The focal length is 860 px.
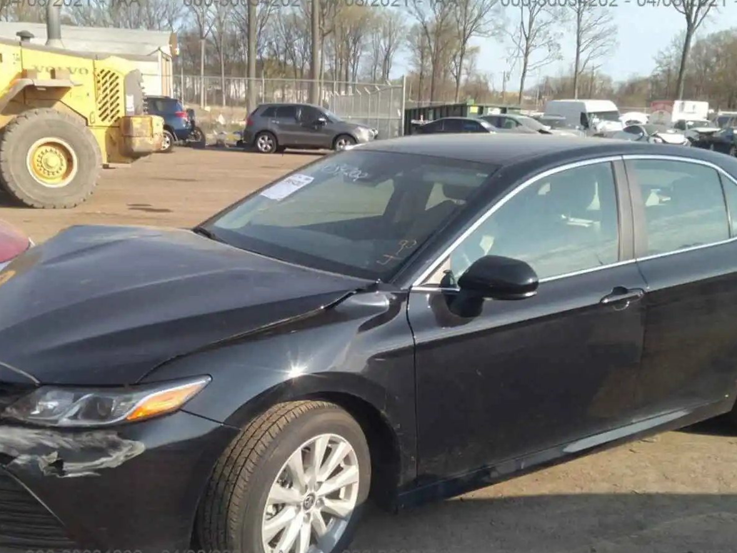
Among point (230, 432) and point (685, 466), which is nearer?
point (230, 432)

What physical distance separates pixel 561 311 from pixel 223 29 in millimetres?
61835

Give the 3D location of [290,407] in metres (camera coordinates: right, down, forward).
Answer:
(-0.27, 0.46, 2.97)

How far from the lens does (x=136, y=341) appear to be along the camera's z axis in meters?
2.85

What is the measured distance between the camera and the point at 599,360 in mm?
3799

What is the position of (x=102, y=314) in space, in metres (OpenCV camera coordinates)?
(-0.95, 0.13, 3.03)

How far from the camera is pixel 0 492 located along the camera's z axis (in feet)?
8.86

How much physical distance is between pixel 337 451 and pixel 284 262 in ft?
2.83

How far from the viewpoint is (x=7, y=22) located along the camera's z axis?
34083 mm

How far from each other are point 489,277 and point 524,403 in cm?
66

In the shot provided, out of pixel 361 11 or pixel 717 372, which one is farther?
pixel 361 11

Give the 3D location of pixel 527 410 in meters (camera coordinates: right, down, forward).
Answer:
(0.66, 0.56, 3.59)

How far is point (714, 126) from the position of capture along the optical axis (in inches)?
1973

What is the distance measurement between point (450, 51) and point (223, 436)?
6889cm

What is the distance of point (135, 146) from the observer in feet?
43.8

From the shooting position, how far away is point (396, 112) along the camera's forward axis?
3590cm

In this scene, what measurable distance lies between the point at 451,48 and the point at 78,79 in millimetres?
58666

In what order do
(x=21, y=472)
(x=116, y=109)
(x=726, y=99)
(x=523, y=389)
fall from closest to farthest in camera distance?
(x=21, y=472) < (x=523, y=389) < (x=116, y=109) < (x=726, y=99)

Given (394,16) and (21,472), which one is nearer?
(21,472)

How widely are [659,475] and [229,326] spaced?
2.48 meters

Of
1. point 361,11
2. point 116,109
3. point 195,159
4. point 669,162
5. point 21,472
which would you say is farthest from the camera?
point 361,11

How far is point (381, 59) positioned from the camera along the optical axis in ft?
230

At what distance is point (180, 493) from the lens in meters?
2.77
